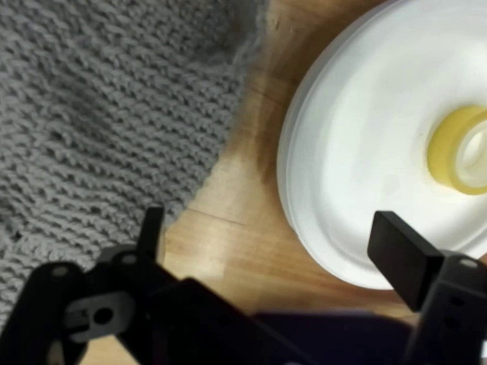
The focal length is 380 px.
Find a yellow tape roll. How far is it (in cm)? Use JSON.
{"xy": [475, 149], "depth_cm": 20.0}
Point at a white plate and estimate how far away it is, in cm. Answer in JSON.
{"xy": [364, 190], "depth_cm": 20.0}
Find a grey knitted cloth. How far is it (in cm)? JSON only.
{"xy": [41, 128], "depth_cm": 15.0}
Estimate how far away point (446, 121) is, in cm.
19.2
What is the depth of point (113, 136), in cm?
16.7
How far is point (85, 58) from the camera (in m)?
0.15
